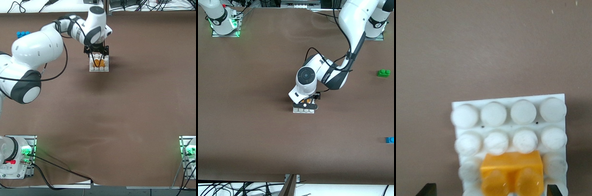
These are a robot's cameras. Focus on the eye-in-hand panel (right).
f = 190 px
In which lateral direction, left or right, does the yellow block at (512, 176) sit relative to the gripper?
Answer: It's right for the yellow block at (512, 176).
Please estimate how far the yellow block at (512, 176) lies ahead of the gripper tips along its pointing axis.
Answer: The yellow block at (512, 176) is 2 centimetres ahead.
